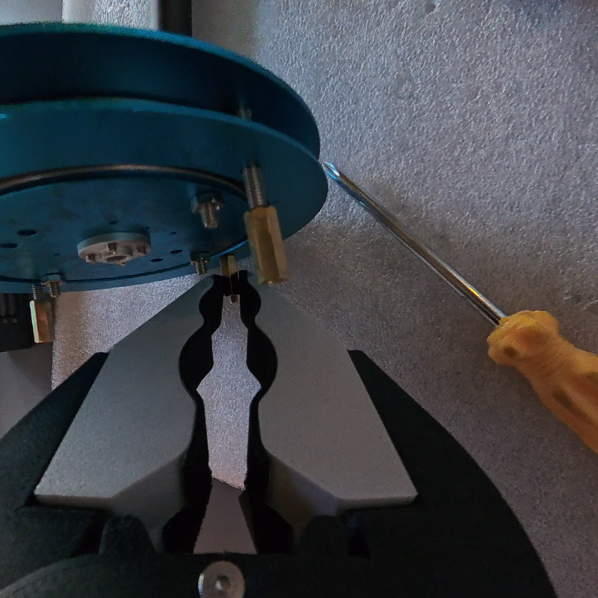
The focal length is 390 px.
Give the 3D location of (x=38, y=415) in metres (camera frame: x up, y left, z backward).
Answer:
(-0.024, 0.053, -0.070)

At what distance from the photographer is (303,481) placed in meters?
0.067

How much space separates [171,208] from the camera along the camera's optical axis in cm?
8.8

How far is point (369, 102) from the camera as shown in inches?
5.42

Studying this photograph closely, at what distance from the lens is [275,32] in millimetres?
148

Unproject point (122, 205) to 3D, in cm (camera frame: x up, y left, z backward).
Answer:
(2.0, 3.9, -8.0)

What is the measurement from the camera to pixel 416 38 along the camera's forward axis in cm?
13.2

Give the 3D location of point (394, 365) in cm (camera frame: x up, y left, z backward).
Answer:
(-2.3, -3.0, -13.8)

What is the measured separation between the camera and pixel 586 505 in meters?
0.121

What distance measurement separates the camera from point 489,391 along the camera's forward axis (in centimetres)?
12.8

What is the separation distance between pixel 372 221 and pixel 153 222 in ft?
0.248

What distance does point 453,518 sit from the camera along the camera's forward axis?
0.065 m

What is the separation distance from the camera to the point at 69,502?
0.188 feet

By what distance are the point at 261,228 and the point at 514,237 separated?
82 millimetres
